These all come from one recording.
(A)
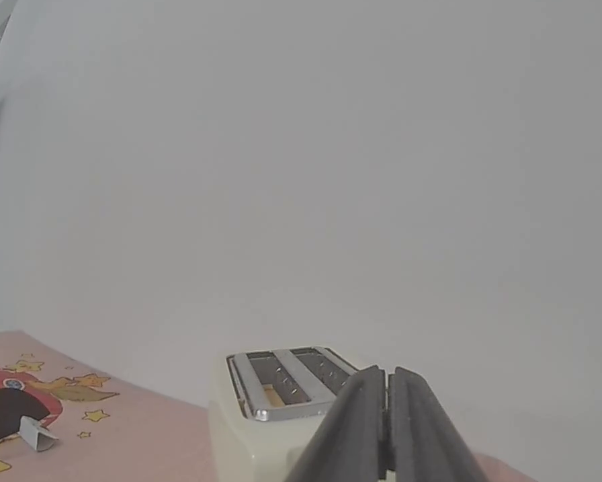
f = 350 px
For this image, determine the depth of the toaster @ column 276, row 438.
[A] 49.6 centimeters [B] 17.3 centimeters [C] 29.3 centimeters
B
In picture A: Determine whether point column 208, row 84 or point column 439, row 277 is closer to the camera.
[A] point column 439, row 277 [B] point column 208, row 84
A
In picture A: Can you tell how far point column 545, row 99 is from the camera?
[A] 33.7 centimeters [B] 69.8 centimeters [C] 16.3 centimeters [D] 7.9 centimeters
A
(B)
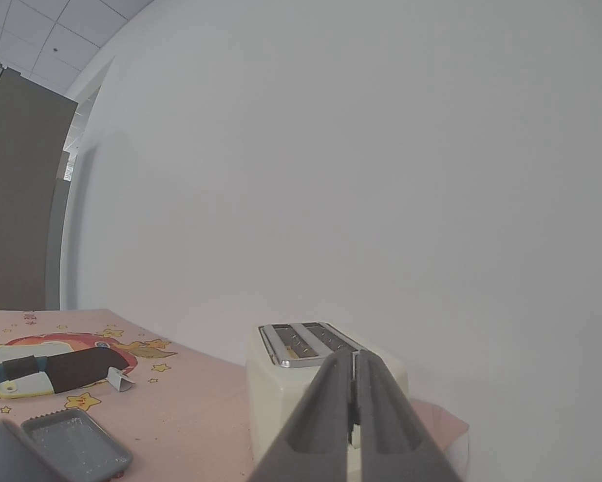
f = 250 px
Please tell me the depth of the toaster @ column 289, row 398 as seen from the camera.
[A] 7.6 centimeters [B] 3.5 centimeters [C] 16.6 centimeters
C
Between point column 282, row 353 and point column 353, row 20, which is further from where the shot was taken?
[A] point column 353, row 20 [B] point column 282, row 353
A
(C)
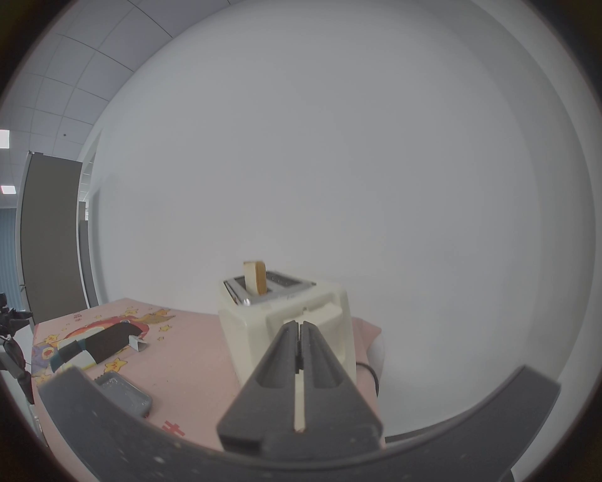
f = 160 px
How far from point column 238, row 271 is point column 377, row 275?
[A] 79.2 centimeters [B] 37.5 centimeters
B
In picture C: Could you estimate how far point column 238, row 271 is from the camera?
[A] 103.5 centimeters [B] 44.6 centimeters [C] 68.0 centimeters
B
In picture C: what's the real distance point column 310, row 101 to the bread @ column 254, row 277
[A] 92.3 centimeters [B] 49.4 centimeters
B
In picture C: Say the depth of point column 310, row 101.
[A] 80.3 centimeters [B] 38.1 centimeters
B
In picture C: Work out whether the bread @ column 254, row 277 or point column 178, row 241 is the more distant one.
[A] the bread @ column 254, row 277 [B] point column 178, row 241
B
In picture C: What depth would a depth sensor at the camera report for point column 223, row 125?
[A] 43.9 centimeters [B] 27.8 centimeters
A
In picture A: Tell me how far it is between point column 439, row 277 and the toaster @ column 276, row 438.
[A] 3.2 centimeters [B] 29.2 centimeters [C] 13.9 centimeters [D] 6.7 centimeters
B
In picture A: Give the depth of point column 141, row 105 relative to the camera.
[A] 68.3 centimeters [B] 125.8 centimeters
A
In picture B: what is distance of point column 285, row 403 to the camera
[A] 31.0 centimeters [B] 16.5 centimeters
B
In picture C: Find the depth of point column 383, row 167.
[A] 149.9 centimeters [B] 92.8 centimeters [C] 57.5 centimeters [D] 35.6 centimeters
D
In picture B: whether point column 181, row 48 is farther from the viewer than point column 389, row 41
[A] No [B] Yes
B
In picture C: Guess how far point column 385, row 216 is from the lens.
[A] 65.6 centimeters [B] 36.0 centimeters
B
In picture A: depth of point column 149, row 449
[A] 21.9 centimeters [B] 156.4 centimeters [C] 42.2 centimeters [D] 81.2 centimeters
C
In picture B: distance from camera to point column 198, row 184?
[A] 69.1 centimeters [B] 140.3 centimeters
A
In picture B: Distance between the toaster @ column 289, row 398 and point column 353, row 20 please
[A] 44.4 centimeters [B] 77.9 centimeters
B
